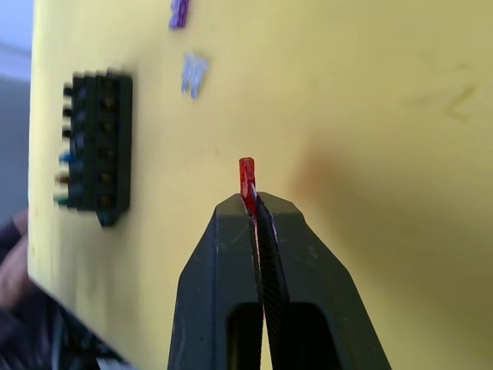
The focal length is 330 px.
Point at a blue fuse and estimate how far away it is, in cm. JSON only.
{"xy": [195, 68], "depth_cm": 16.0}
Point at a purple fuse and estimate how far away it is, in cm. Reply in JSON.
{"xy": [180, 4], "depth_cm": 17.0}
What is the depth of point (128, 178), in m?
0.220
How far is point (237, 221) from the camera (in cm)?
7.7
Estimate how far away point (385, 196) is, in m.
0.086
